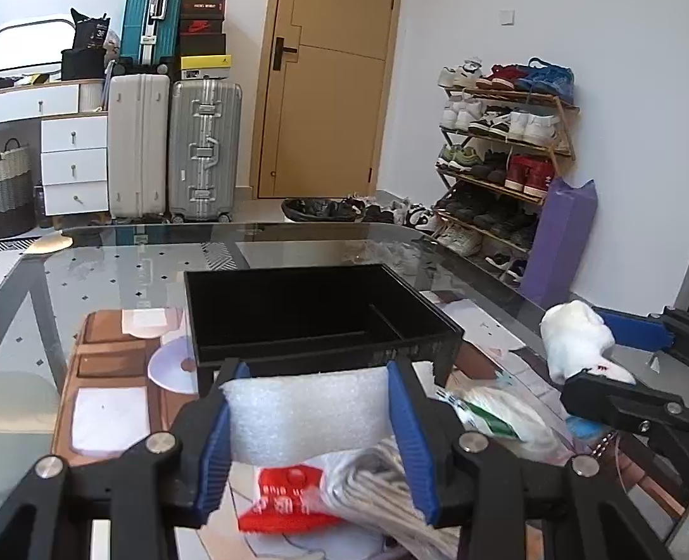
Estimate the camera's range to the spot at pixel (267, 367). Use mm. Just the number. 201
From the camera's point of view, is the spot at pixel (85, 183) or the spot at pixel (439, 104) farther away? spot at pixel (439, 104)
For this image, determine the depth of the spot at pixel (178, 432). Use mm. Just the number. 81
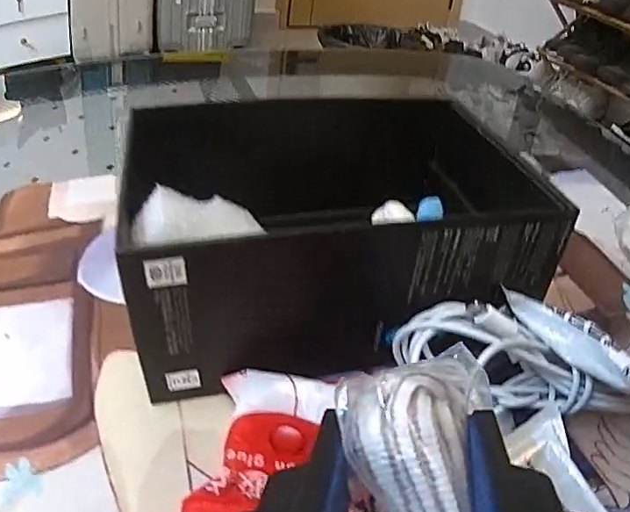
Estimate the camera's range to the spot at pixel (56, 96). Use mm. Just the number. 470
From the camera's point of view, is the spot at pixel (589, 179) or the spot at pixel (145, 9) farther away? spot at pixel (145, 9)
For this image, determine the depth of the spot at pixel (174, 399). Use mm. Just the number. 202
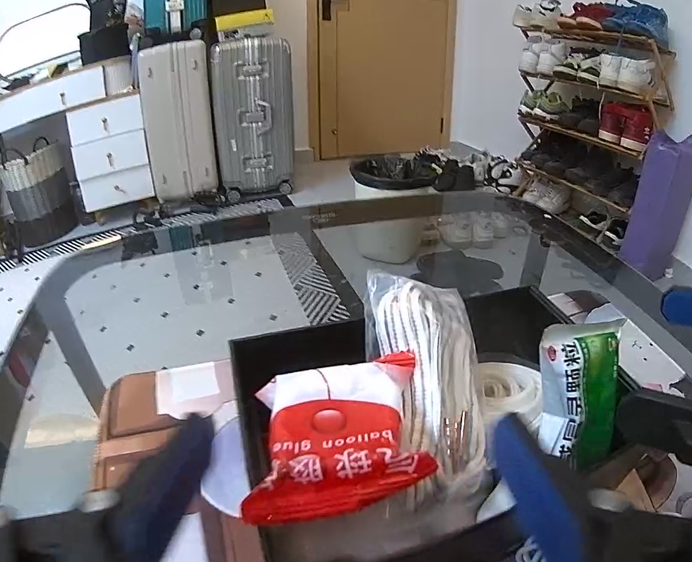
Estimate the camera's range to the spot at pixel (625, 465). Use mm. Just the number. 138
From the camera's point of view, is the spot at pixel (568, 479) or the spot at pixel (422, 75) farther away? spot at pixel (422, 75)
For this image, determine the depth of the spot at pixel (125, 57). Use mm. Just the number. 1334
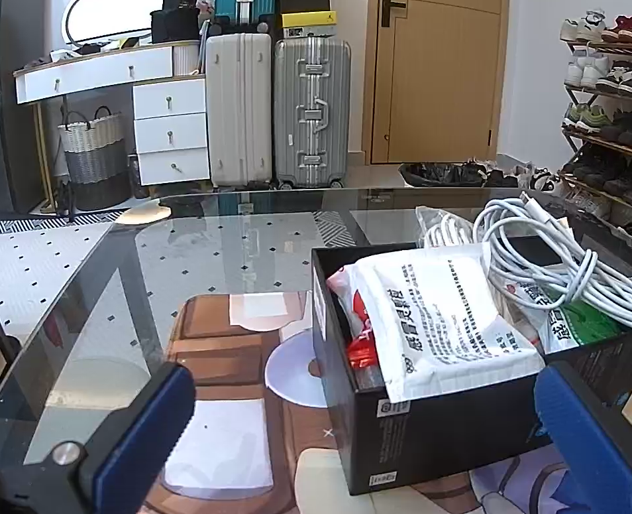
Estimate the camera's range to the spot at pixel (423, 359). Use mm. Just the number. 138
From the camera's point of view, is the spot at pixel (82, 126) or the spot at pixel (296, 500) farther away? spot at pixel (82, 126)
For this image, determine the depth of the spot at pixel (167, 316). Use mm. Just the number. 309
